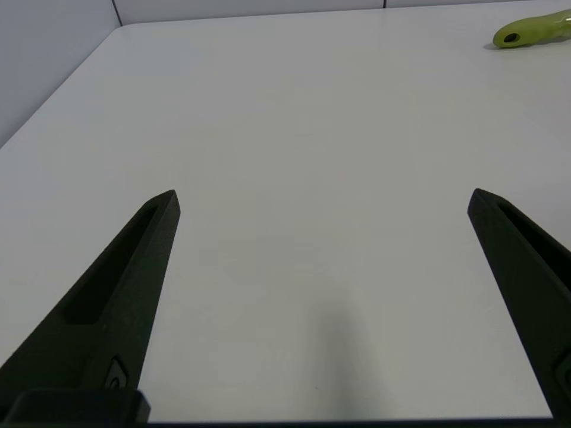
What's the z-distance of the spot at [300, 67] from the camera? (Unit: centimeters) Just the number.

45.1

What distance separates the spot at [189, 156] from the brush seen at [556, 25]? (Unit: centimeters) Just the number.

43.3

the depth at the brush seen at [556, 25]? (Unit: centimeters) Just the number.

42.2

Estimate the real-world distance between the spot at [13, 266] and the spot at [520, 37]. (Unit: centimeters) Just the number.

53.4

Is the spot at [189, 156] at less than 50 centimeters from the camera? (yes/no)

Yes

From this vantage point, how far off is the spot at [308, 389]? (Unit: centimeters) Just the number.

17.6

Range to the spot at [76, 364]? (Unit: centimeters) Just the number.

6.7

